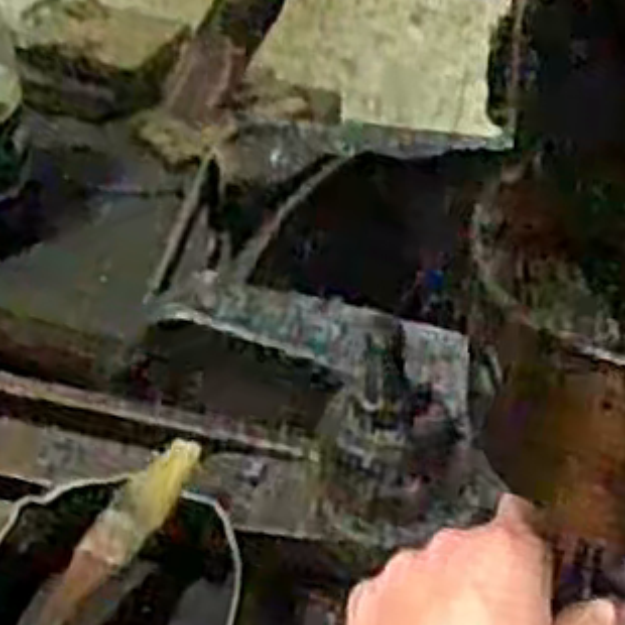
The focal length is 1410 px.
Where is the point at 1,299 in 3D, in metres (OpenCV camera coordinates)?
(-0.345, -0.015, 1.548)

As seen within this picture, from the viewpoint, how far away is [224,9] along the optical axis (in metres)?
1.68

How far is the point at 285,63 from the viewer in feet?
6.03

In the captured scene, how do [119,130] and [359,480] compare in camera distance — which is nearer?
[359,480]

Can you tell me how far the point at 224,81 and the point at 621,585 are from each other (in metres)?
1.25

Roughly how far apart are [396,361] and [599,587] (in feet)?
0.37

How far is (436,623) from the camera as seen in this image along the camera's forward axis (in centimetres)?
45.0

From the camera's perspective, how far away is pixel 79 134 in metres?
1.59

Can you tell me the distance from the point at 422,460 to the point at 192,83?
1221 millimetres

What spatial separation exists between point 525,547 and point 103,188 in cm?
123.6

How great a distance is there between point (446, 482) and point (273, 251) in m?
0.27

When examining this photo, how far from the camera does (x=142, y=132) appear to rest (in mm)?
1654

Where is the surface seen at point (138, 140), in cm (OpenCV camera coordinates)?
(-20.4, -20.1, 165.2)

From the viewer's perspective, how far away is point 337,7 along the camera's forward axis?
6.063ft

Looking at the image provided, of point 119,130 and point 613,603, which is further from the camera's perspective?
point 119,130

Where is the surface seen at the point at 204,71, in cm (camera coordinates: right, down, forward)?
(-12.8, -28.3, 167.5)

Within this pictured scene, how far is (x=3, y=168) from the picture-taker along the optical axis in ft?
4.95

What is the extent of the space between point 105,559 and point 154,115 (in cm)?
120.7

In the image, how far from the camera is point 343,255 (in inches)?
30.64

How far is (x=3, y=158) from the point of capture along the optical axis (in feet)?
4.93
